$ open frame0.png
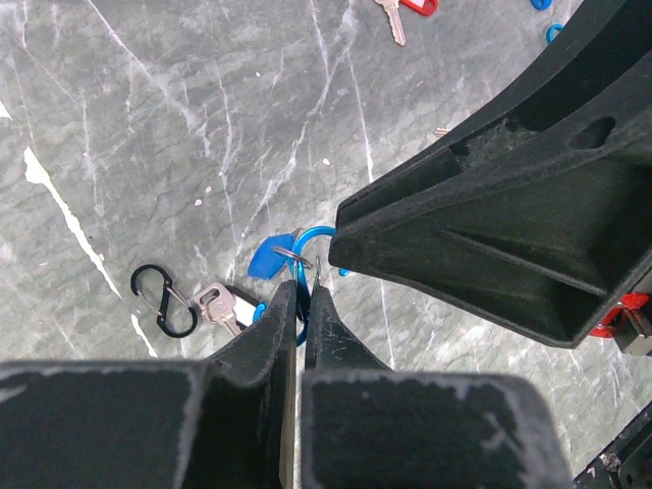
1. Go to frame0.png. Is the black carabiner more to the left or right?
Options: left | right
left
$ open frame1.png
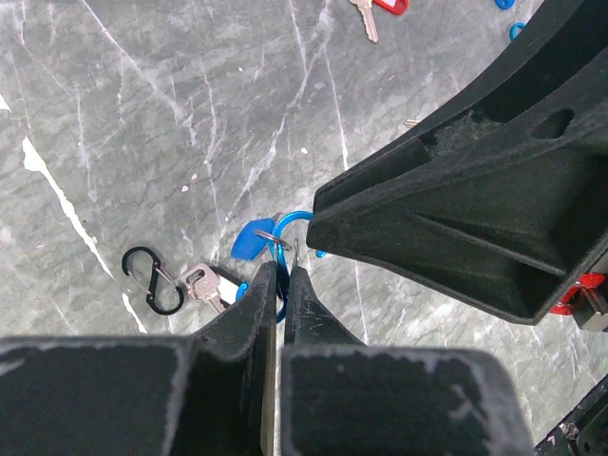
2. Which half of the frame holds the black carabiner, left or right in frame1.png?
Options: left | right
left
